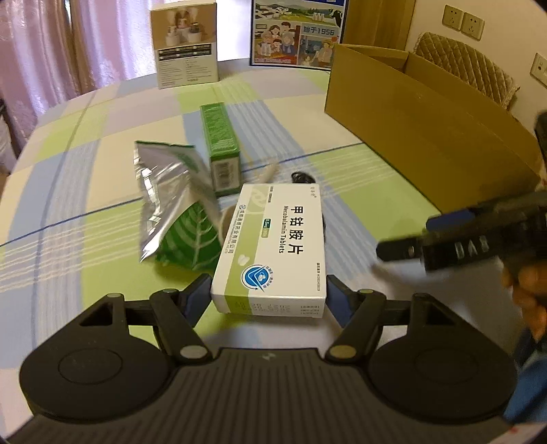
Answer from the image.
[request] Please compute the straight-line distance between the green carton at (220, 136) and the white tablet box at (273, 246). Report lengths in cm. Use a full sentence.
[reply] The Euclidean distance from the green carton at (220, 136) to the white tablet box at (273, 246) measures 15.0 cm.
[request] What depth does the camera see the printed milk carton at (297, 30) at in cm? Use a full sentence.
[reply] Looking through the camera, the printed milk carton at (297, 30) is about 48.6 cm away.
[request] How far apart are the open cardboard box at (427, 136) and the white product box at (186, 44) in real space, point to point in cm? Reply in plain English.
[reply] Straight-line distance, the open cardboard box at (427, 136) to the white product box at (186, 44): 45.2 cm.
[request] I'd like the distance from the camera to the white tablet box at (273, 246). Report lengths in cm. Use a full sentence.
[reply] The z-distance from the camera to the white tablet box at (273, 246) is 15.7 cm.
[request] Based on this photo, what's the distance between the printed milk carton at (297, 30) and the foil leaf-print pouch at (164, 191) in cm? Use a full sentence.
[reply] Going straight from the printed milk carton at (297, 30) to the foil leaf-print pouch at (164, 191) covers 52.1 cm.
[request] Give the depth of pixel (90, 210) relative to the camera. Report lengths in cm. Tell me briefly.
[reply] Looking through the camera, pixel (90, 210) is about 25.2 cm away.
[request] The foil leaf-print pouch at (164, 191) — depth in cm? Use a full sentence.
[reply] The distance from the camera to the foil leaf-print pouch at (164, 191) is 22.4 cm.
